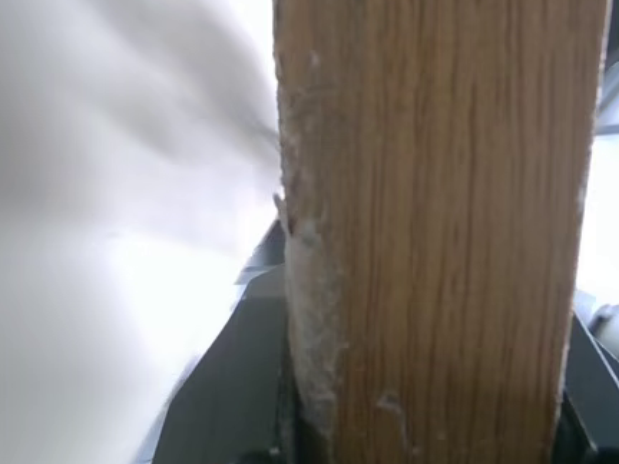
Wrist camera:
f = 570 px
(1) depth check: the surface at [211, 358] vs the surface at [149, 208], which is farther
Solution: the surface at [149, 208]
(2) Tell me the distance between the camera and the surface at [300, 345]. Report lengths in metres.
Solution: around 0.061 metres
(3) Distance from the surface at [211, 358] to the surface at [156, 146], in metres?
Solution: around 0.139 metres
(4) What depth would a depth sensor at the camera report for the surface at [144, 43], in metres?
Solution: around 0.182 metres
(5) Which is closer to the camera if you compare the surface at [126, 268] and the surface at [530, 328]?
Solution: the surface at [530, 328]
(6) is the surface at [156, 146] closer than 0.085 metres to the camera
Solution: no
